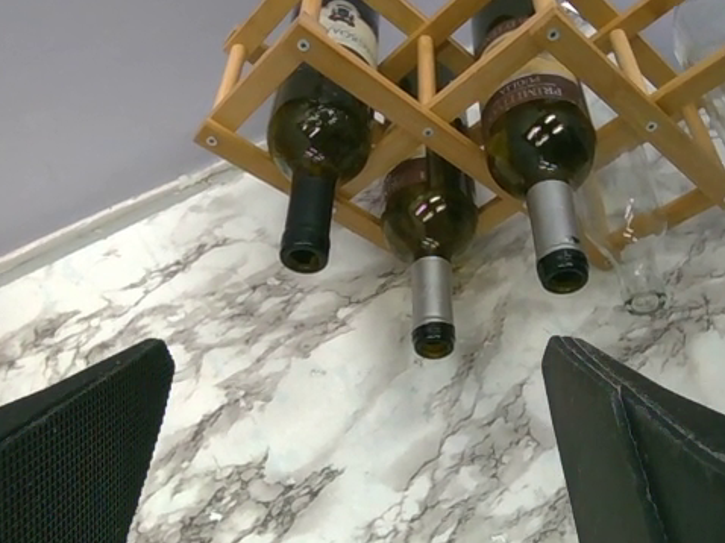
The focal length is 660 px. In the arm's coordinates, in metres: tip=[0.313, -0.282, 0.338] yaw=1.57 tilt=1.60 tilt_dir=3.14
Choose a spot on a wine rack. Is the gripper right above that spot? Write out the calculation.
Wine rack: pixel (657, 116)
Going straight down, the gripper lands: below the image
Gap right in the image: about 0.185 m
Gap up in the image: about 0.280 m
Image right, in the arm's axes = (cos(yaw), sin(yaw)) = (cos(1.57), sin(1.57)) = (0.001, 1.000)
Image up, in the arm's axes = (-sin(yaw), cos(yaw)) = (-1.000, 0.001)
Move = gap right * image right + gap up * image up = 0.185 * (0.001, 1.000) + 0.280 * (-1.000, 0.001) = (-0.280, 0.185) m
Goal = tip + move = (0.313, -0.282) + (-0.280, 0.185) = (0.033, -0.097) m
Distance to move = sqrt((-0.280)^2 + 0.185^2) = 0.336 m
Lined up (within 0.02 m)? 0.336 >= 0.02, so no
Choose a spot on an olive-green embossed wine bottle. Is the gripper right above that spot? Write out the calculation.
Olive-green embossed wine bottle: pixel (322, 120)
Going straight down, the gripper lands: below the image
Gap right in the image: about -0.039 m
Gap up in the image: about 0.282 m
Image right, in the arm's axes = (cos(yaw), sin(yaw)) = (cos(1.57), sin(1.57)) = (0.001, 1.000)
Image up, in the arm's axes = (-sin(yaw), cos(yaw)) = (-1.000, 0.001)
Move = gap right * image right + gap up * image up = -0.039 * (0.001, 1.000) + 0.282 * (-1.000, 0.001) = (-0.282, -0.039) m
Goal = tip + move = (0.313, -0.282) + (-0.282, -0.039) = (0.031, -0.321) m
Distance to move = sqrt((-0.282)^2 + (-0.039)^2) = 0.285 m
Lined up (within 0.02 m)? 0.285 >= 0.02, so no
